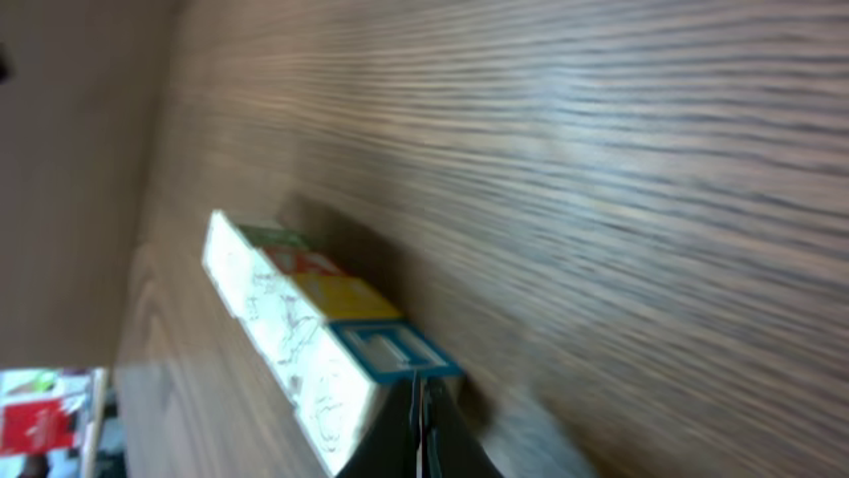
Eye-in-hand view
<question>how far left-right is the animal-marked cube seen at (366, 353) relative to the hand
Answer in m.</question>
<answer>0.014 left</answer>
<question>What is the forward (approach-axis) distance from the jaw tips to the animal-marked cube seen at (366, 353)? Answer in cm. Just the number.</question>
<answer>1.7</answer>
